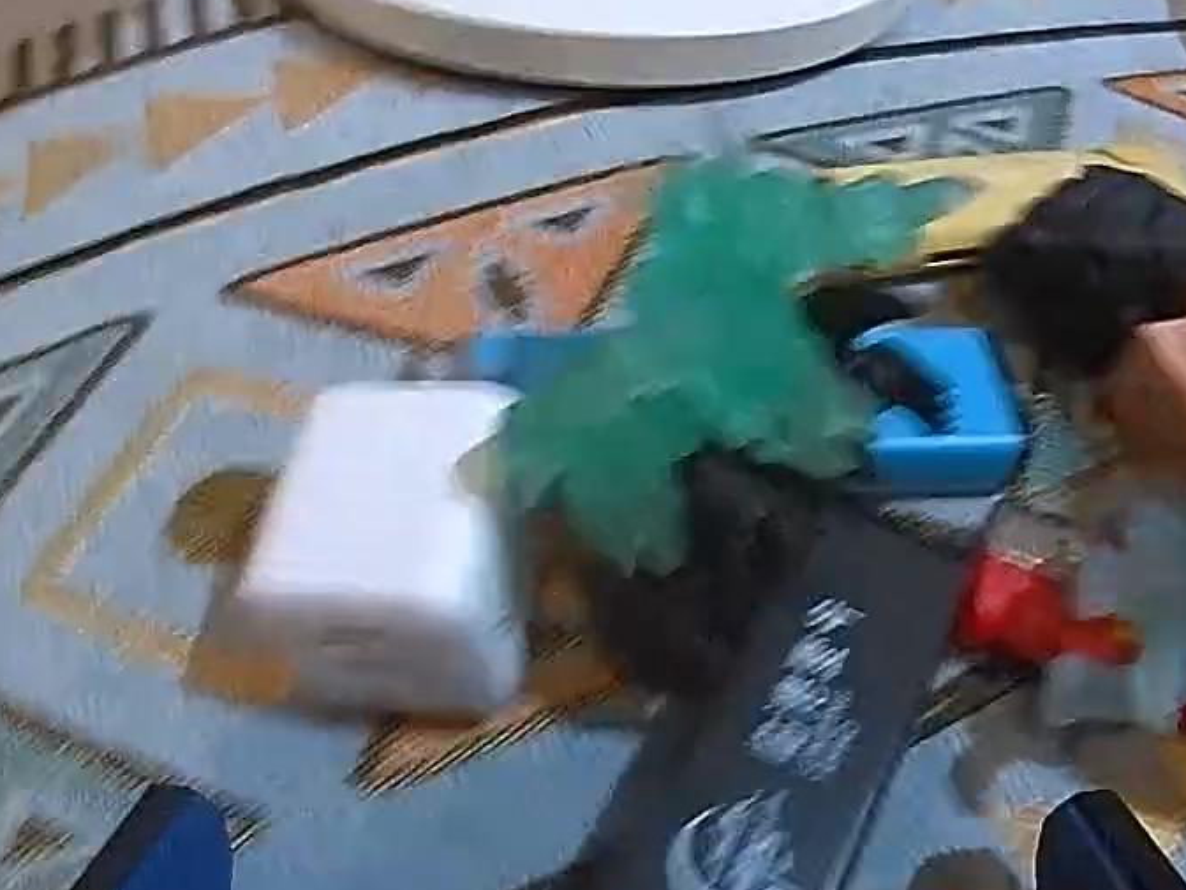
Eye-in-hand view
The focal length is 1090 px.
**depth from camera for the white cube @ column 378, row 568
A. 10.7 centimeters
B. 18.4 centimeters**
A

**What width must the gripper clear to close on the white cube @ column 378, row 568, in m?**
0.027 meters.

